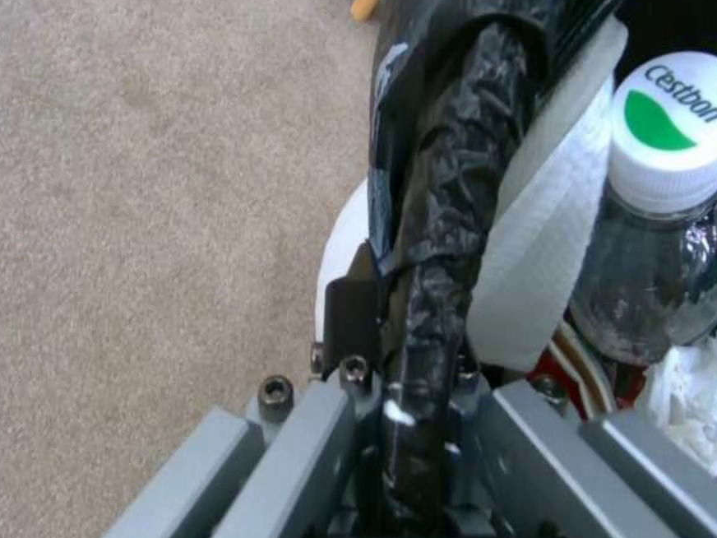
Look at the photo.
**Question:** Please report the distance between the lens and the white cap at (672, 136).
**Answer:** 10.7 cm.

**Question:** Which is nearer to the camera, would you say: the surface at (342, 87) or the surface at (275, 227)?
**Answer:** The surface at (275, 227).

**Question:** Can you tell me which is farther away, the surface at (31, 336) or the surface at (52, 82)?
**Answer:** The surface at (52, 82).

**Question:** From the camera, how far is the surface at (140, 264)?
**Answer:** 45.8 cm.

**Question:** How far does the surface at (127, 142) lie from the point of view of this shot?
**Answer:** 50.0 cm.

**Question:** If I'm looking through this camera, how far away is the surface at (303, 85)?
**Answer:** 65.2 cm.

